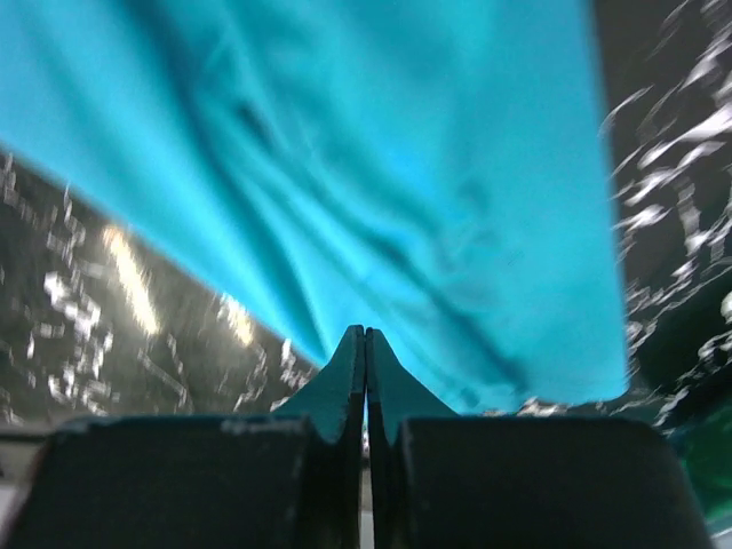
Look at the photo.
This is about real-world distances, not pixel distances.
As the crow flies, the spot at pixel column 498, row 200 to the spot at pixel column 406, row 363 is 12.0 cm.
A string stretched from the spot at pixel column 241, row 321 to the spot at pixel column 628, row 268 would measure 22.1 cm.
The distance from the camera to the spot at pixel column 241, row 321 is 27.5 cm.
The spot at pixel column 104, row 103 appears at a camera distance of 16.7 cm.
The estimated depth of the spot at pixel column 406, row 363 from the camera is 27.7 cm.
